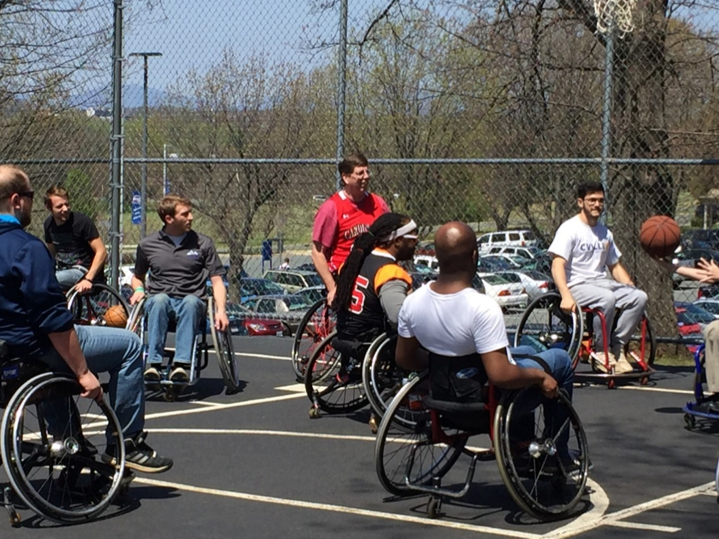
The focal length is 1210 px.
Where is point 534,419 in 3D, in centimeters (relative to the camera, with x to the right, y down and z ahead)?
(84, 72, 575)

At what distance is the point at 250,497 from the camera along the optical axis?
606cm

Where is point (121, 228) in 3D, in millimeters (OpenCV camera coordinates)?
(-2610, -446, 13243)

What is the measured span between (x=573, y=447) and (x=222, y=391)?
11.1ft

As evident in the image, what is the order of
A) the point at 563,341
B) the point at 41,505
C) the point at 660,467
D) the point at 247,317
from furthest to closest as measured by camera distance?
1. the point at 247,317
2. the point at 563,341
3. the point at 660,467
4. the point at 41,505

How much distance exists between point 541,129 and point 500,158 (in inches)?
49.8

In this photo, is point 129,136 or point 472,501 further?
point 129,136

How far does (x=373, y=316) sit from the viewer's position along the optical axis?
25.9 ft

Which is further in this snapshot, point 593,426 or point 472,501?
point 593,426

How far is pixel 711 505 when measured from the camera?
5942mm

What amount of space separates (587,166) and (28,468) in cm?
857

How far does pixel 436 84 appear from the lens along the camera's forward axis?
49.5ft

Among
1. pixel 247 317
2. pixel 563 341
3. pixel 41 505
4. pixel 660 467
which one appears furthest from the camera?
pixel 247 317

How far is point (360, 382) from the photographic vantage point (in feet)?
27.6

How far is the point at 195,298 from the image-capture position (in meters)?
9.16

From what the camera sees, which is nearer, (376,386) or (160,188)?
(376,386)

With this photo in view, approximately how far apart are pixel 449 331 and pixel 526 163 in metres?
5.67

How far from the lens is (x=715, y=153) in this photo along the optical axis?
44.1 feet

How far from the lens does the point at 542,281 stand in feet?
39.8

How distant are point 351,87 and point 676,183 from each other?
223 inches

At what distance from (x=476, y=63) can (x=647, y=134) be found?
2.41m

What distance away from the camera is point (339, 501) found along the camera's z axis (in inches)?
236

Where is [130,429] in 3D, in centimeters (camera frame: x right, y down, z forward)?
(-117, 82, 615)
